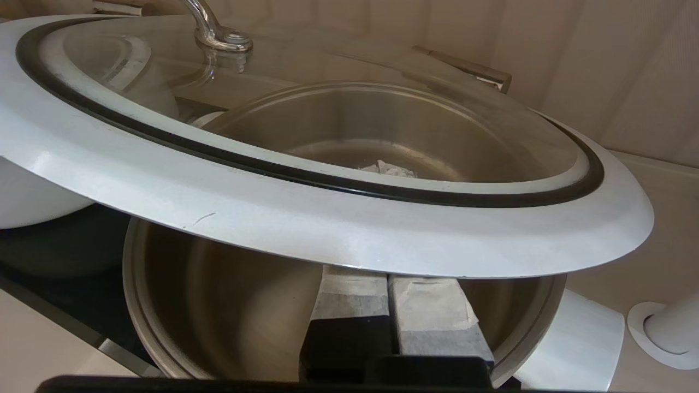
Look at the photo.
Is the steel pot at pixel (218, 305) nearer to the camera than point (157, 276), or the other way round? Point (157, 276), by the look of it.
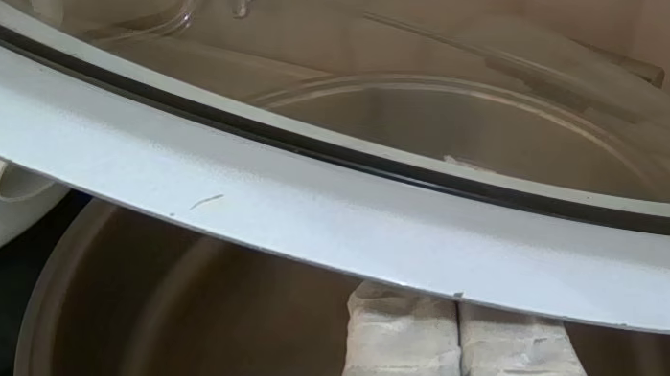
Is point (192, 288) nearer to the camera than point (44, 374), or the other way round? Point (44, 374), by the look of it.
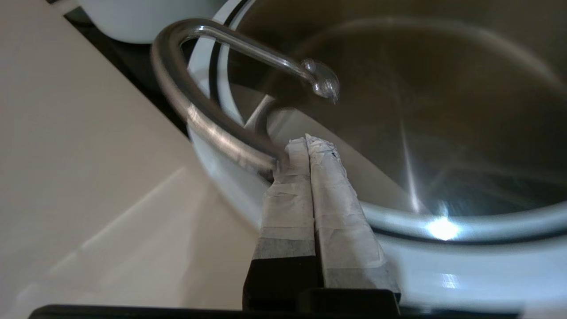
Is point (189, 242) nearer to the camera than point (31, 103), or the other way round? Point (189, 242), by the look of it.
